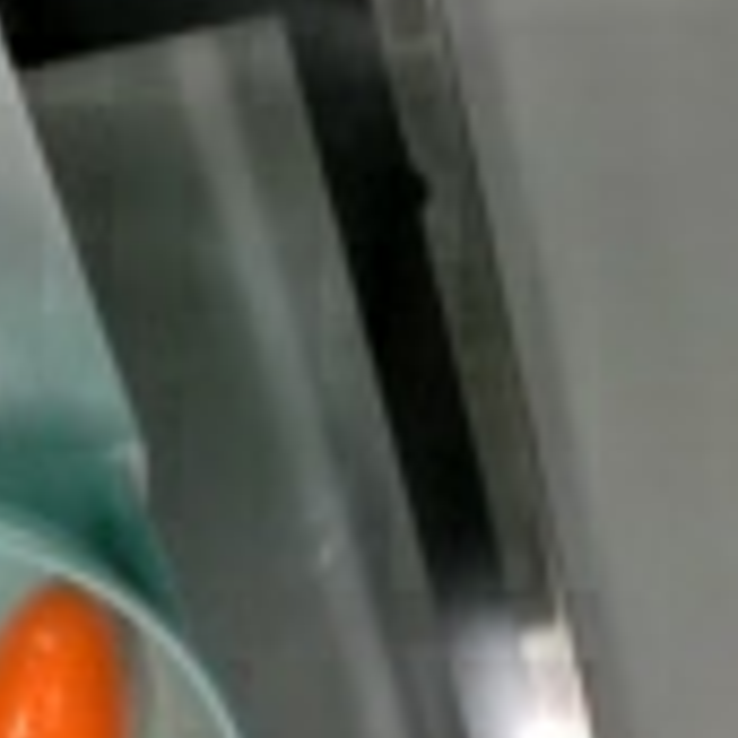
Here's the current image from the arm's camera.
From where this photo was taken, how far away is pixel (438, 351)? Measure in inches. Pixel (438, 351) sits about 10.6 inches away.
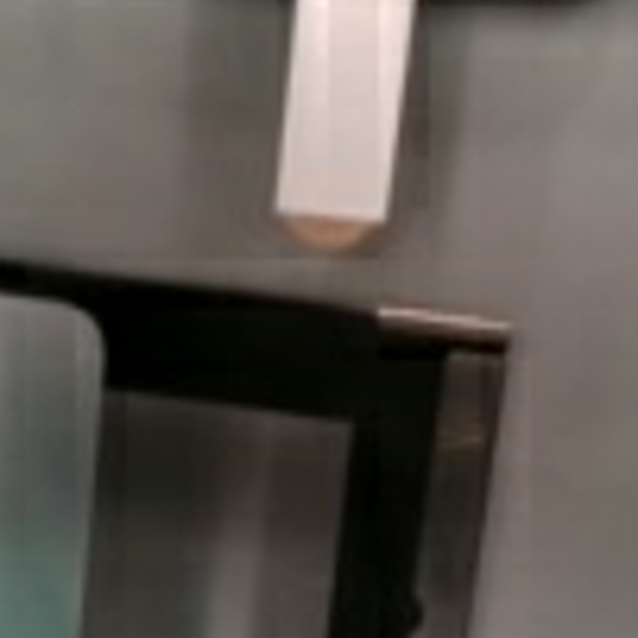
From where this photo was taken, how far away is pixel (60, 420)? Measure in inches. Pixel (60, 420) sits about 7.1 inches away.
